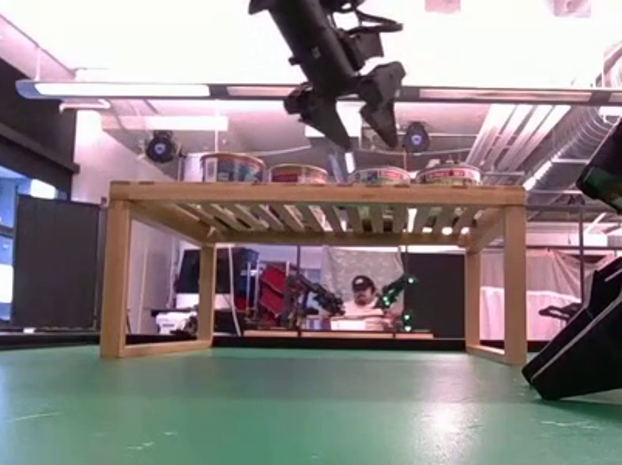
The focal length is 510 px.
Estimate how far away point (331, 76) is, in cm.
58.1
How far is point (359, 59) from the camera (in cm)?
59.6
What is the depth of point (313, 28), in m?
0.550
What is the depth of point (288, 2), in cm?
53.1
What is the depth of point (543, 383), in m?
0.226
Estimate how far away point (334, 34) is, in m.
0.569
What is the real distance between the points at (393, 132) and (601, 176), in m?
0.402
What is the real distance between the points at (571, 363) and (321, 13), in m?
0.490
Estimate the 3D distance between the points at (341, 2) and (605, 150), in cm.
44.6
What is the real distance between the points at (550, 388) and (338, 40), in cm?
49.0
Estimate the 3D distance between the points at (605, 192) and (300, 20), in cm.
41.3
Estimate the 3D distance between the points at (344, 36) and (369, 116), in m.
0.097
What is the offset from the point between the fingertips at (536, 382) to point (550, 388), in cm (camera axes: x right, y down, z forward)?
-0.4, -0.4, -3.4
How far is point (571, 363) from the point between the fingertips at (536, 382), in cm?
4.1
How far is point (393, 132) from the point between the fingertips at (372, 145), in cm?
5.1
